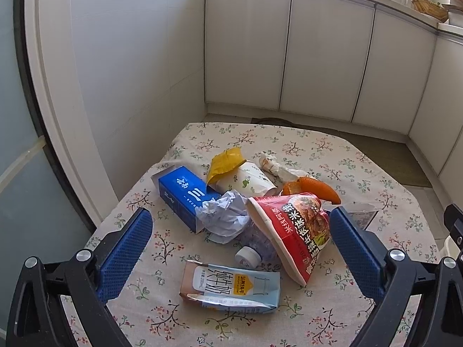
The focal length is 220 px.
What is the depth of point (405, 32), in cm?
71.9
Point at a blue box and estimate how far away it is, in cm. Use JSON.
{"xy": [182, 198], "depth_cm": 32.3}
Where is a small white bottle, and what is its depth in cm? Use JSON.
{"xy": [249, 256], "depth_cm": 25.3}
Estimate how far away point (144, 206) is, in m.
0.35
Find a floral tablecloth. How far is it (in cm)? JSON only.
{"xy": [207, 336], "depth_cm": 18.7}
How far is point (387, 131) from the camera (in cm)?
105.4
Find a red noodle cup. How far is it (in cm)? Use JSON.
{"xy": [291, 233], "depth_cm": 24.3}
